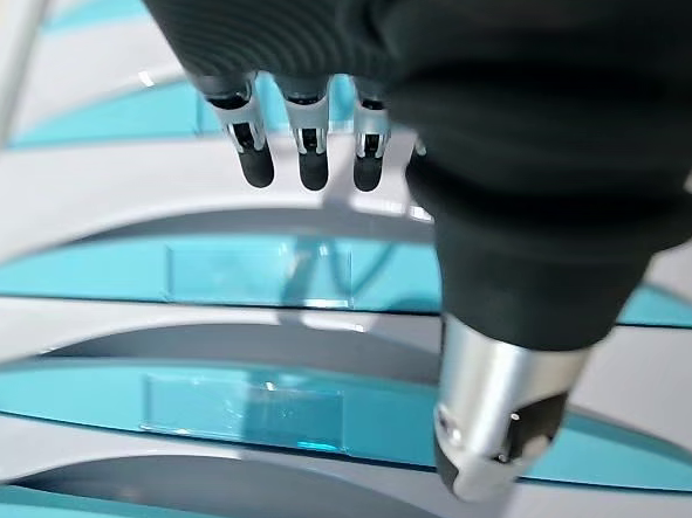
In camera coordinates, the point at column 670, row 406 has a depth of 0.13 m.
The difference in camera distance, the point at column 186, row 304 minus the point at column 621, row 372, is 0.03 m.
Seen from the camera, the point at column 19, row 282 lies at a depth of 0.18 m.
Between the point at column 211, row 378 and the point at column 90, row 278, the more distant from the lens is the point at column 90, row 278.
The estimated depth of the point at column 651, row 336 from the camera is 0.14 m.
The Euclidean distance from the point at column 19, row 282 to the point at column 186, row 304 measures 0.10 m.
